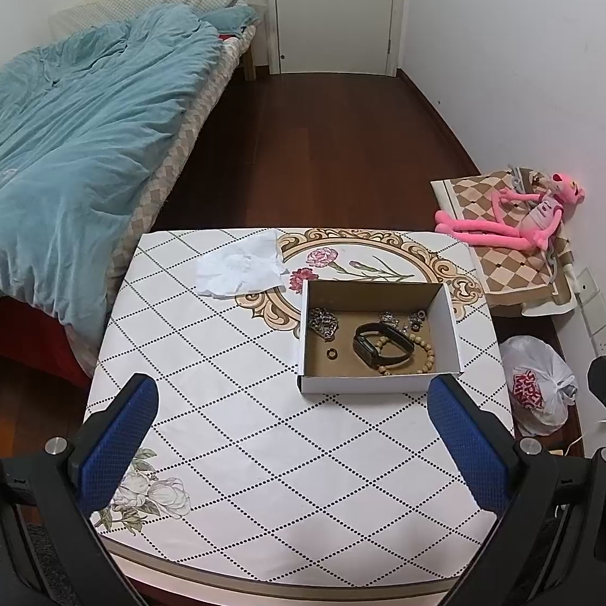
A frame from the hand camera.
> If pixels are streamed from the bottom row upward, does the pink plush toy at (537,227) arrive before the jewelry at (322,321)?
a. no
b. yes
a.
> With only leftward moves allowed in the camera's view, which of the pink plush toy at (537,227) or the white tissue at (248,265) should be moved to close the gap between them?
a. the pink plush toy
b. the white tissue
a.
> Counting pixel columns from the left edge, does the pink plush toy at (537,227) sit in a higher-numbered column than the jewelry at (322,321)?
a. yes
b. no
a.
